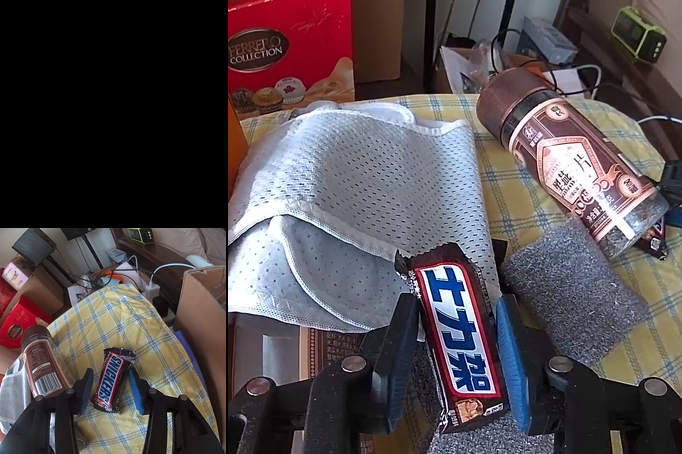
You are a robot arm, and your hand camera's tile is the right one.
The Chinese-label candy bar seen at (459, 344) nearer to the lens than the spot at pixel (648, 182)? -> Yep
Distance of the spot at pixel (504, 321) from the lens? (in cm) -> 10.3 centimeters
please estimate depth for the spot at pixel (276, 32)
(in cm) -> 35.0 centimeters
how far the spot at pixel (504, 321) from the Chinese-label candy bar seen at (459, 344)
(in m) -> 0.019 meters
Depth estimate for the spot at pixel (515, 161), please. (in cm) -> 25.7 centimeters
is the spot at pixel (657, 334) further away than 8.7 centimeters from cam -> Yep
